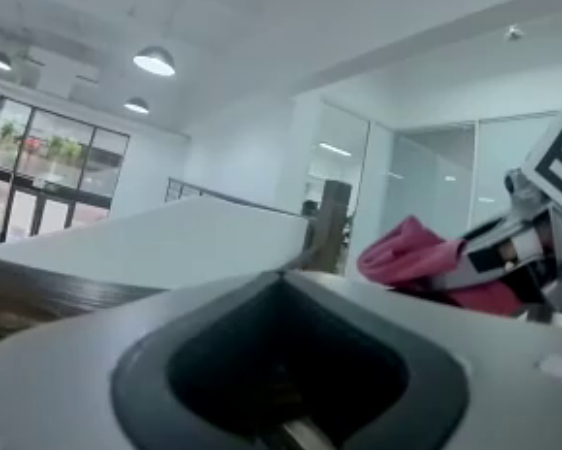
Question: Where along the depth axis is point 276,247, counting from the camera? Write numbers in words.
Answer: Six feet.

Question: Point 10,158 — depth? Write numbers in words.
Answer: Sixteen feet.

Question: please estimate depth for point 396,26
Write numbers in words.
Answer: Four feet.

Question: Compare point 20,117 with point 522,307: which one is closer to the camera?
Answer: Point 522,307.

Question: If I'm looking through this camera, how far away is point 285,140? Write numbers in words.
Answer: Nine feet.

Question: Point 533,8 is further than the cloth near 411,257 by how much? Write numbers in words.
Answer: Two feet.

Question: What's the distance between the cloth near 411,257 and point 276,247? Write numbers in words.
Answer: Five feet.

Question: How far do you reckon point 285,140 is from point 522,307? Write numbers in words.
Answer: Nine feet.

